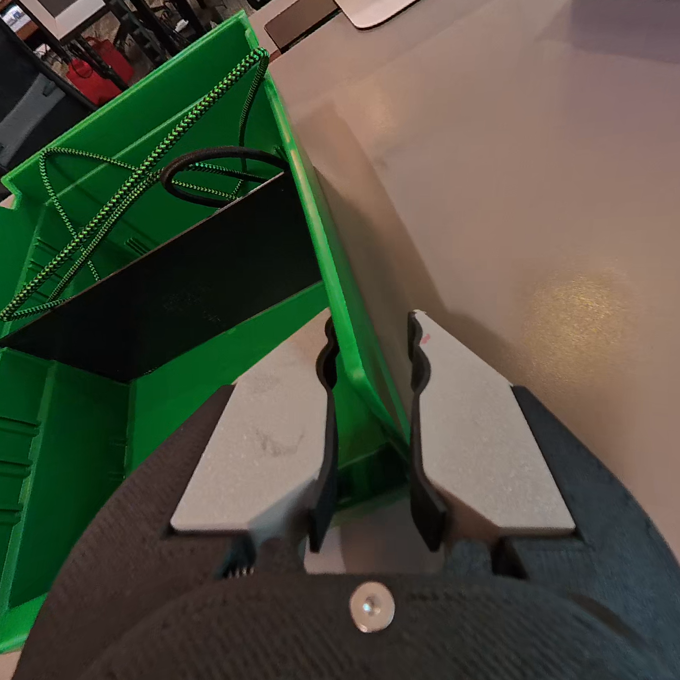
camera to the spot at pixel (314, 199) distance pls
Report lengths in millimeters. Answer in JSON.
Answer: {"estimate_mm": 135}
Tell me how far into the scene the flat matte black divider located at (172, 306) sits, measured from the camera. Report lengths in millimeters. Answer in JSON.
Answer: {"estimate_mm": 236}
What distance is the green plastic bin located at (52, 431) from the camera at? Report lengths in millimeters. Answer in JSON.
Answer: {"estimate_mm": 231}
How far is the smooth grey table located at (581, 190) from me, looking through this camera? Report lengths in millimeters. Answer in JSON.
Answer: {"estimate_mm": 196}
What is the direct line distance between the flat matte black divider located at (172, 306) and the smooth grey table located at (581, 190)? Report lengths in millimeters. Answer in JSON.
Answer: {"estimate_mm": 245}
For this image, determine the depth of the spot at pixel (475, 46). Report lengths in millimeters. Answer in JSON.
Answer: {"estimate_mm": 297}
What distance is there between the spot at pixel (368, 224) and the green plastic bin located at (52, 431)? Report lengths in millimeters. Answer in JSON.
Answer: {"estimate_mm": 228}
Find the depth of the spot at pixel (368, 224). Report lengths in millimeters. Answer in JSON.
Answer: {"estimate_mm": 259}
